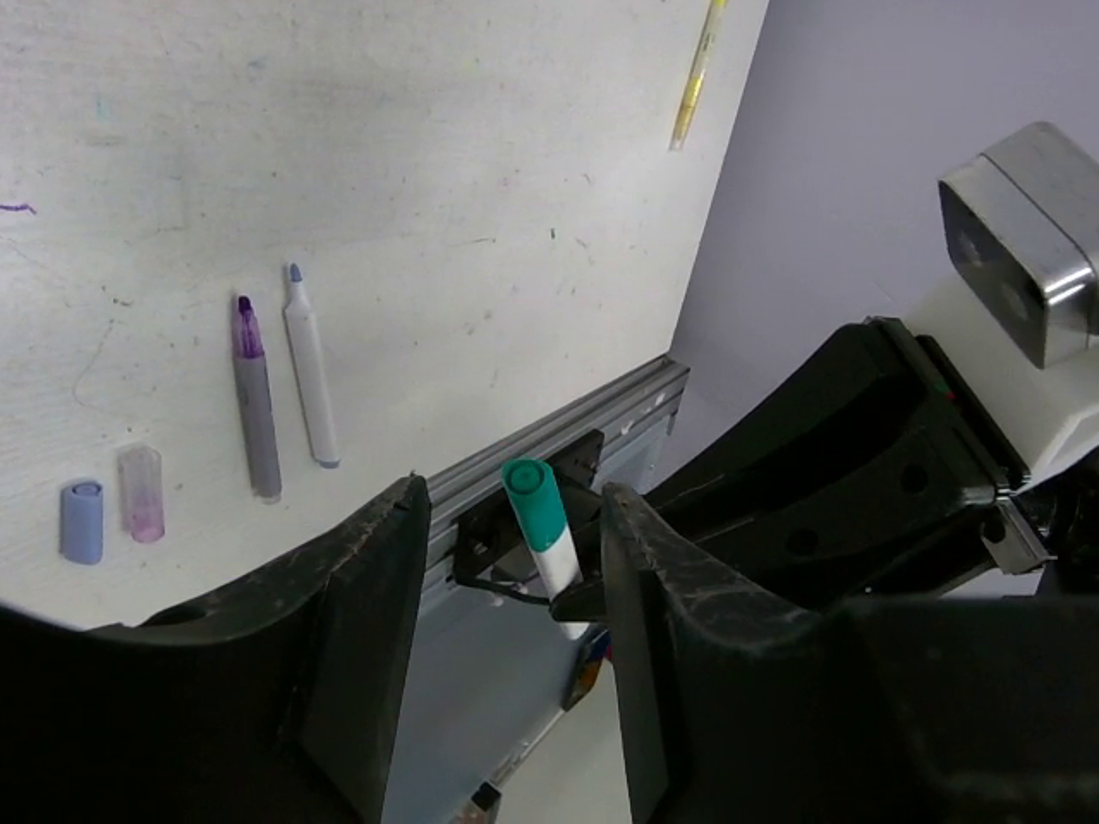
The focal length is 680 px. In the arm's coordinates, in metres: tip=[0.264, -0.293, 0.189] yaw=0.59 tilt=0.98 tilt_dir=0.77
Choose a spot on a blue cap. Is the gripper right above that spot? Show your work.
Blue cap: pixel (81, 498)
Going straight down, the gripper lands at: (95, 275)
Gap right in the picture: about -0.041 m
Gap up in the picture: about -0.071 m
Picture right, in the arm's axes = (cos(yaw), sin(yaw)) = (cos(0.59), sin(0.59)) = (0.831, 0.556)
Picture up, in the arm's axes = (-sin(yaw), cos(yaw)) = (-0.556, 0.831)
Move = gap right * picture right + gap up * picture up = -0.041 * (0.831, 0.556) + (-0.071) * (-0.556, 0.831) = (0.005, -0.082) m
New position = tip + move = (0.264, -0.293) + (0.005, -0.082) = (0.269, -0.375) m
Distance to move = sqrt(0.005^2 + (-0.082)^2) = 0.082 m
Lined up (within 0.02 m)? 0.082 >= 0.02, so no
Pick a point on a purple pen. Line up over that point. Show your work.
Purple pen: pixel (249, 364)
Going straight down, the gripper lands at: (95, 275)
Gap right in the picture: about 0.036 m
Gap up in the picture: about -0.058 m
Picture right, in the arm's axes = (cos(yaw), sin(yaw)) = (cos(0.59), sin(0.59)) = (0.831, 0.556)
Picture up, in the arm's axes = (-sin(yaw), cos(yaw)) = (-0.556, 0.831)
Move = gap right * picture right + gap up * picture up = 0.036 * (0.831, 0.556) + (-0.058) * (-0.556, 0.831) = (0.062, -0.028) m
New position = tip + move = (0.264, -0.293) + (0.062, -0.028) = (0.326, -0.321) m
Distance to move = sqrt(0.062^2 + (-0.028)^2) = 0.068 m
Already lined up (within 0.02 m)? 0.068 >= 0.02, so no
